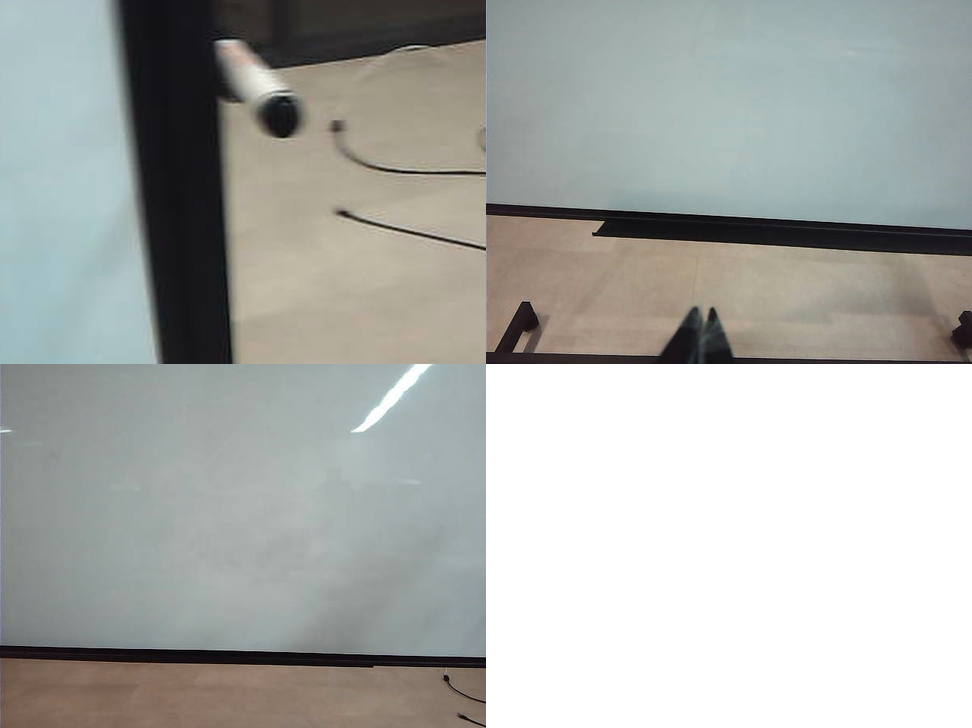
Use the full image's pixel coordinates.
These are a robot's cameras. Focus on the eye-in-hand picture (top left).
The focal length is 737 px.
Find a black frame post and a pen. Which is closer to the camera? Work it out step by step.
Black frame post: pixel (186, 211), depth ≈ 31.6 cm
Pen: pixel (253, 85), depth ≈ 26.5 cm
Depths: 26.5 < 31.6
Answer: pen
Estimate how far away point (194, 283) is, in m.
0.340
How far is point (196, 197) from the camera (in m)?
0.313
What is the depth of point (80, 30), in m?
0.270
